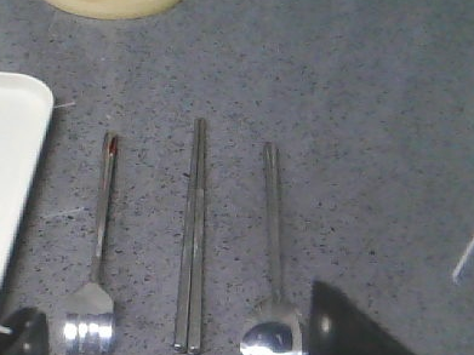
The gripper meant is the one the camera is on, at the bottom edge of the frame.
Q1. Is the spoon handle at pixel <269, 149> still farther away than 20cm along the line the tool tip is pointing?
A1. yes

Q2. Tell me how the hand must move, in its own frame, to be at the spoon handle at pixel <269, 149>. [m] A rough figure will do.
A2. right 0.06, down 0.05 and forward 0.30

